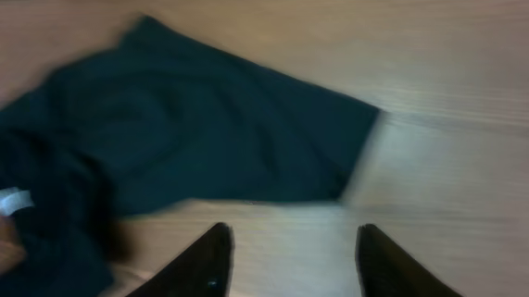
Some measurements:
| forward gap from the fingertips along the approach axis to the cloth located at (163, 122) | 0.284 m. |
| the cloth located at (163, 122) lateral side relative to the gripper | Left. |
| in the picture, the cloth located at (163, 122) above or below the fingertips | Above. |
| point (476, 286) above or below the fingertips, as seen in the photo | Below. |
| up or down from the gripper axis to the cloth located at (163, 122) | Down. |
